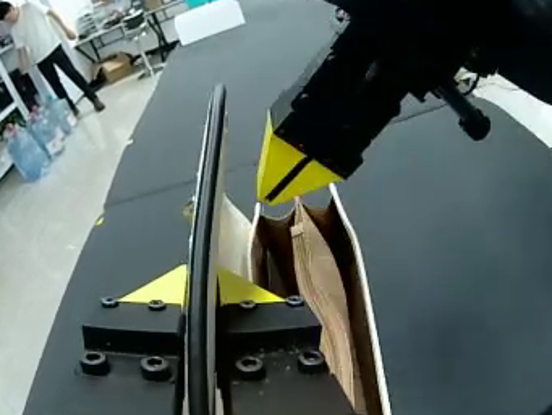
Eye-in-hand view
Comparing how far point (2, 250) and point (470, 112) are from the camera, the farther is point (2, 250).
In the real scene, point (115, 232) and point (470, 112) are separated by 19.5in, point to point.
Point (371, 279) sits 13.3in from the camera.
